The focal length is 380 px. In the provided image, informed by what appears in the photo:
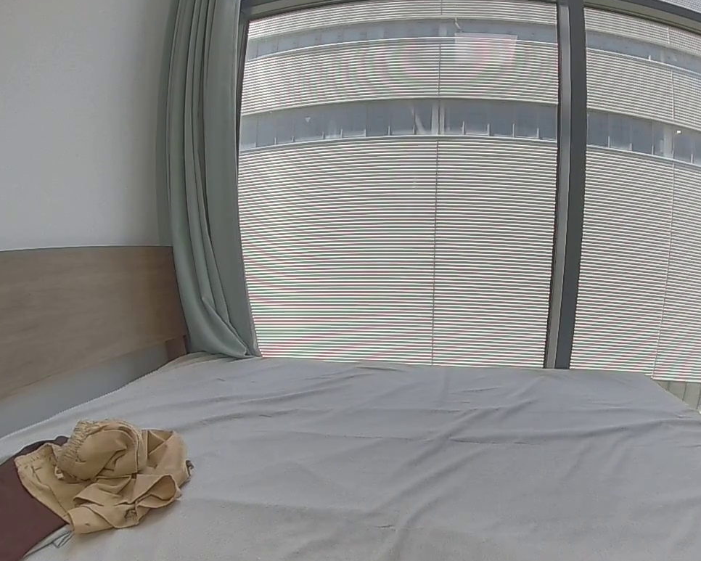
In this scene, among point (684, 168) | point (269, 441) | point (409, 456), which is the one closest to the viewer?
point (409, 456)

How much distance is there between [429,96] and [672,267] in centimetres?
120.8

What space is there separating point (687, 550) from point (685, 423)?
1.953ft

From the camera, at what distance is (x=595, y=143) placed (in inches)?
50.27

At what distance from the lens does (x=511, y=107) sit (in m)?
1.460

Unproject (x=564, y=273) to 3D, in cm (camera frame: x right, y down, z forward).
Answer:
(79.2, -5.8, 128.9)

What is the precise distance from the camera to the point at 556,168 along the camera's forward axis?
141.0 cm

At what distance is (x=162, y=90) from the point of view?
5.400 ft

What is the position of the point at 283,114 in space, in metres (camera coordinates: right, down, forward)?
(-0.304, -0.724, 1.668)

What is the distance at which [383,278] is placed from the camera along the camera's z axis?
5.162 feet

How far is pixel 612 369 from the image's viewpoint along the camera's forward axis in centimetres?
124.5

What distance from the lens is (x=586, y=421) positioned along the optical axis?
0.765 metres

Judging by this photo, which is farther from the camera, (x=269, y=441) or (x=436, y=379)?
(x=436, y=379)

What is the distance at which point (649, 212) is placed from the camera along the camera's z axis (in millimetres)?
1214

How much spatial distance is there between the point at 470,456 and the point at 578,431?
299 millimetres

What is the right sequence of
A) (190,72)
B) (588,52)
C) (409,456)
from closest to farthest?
(409,456) < (588,52) < (190,72)

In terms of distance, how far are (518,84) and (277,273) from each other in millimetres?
1282

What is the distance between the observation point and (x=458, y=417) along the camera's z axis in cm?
84.6

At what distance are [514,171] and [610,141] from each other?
0.404 metres

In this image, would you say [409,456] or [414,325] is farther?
[414,325]

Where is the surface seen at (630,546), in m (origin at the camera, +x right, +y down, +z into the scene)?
(0.367, 0.340, 0.323)

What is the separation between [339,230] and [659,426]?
52.98 inches

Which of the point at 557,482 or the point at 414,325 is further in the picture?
the point at 414,325
